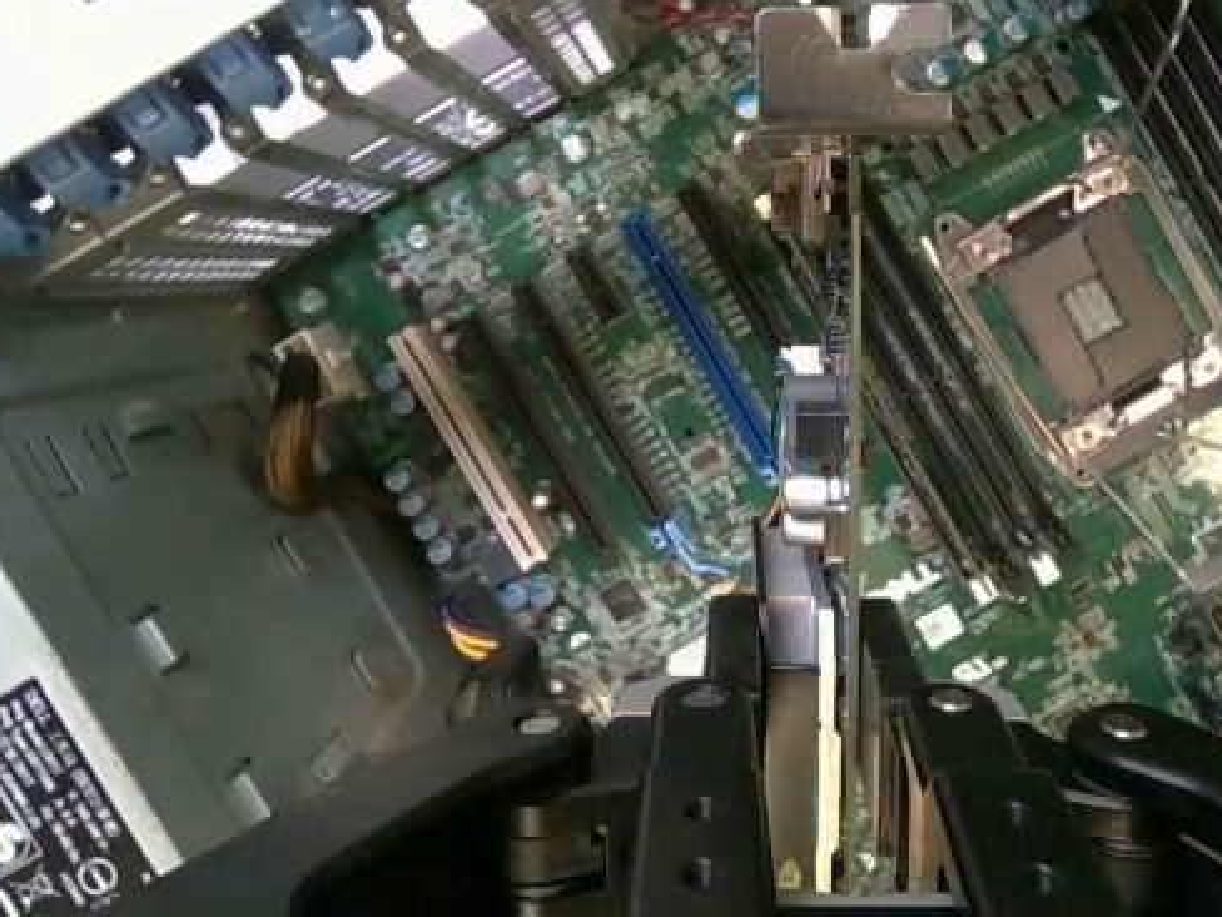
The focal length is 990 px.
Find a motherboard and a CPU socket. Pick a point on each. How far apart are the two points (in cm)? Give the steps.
Motherboard: pixel (1158, 484), depth: about 32.5 cm
CPU socket: pixel (1085, 296), depth: about 32.1 cm
Difference in the image plane: about 6.7 cm
Depth difference = 32.5 - 32.1 = 0.4 cm
Distance = sqrt(difference in the image plane^2 + depth difference^2) = sqrt(6.7^2 + 0.4^2) = 6.7 cm
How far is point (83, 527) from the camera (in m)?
0.205
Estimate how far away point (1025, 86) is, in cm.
31.9
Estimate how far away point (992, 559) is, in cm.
31.8
